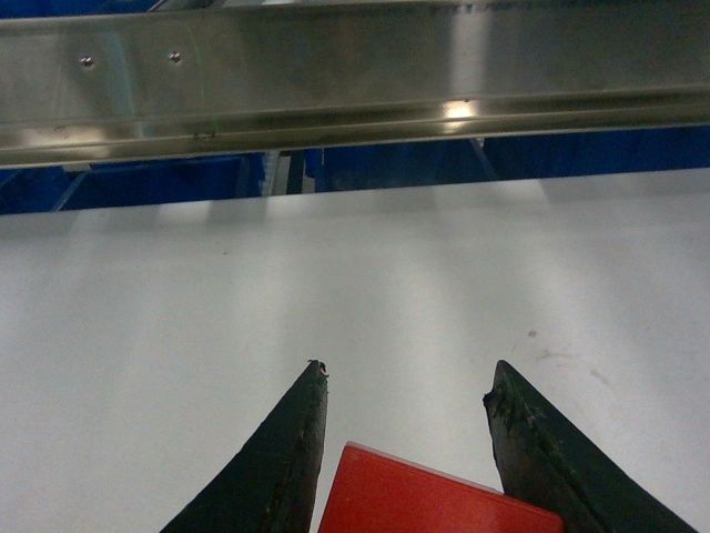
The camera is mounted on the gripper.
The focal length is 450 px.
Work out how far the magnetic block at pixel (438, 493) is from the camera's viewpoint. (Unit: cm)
6.8 centimeters
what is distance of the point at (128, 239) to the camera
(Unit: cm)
41.1 centimeters
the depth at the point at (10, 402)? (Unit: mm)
312 millimeters
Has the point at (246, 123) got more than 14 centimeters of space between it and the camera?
yep
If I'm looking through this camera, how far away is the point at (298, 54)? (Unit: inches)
11.6 inches
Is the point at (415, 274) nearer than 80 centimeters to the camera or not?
yep
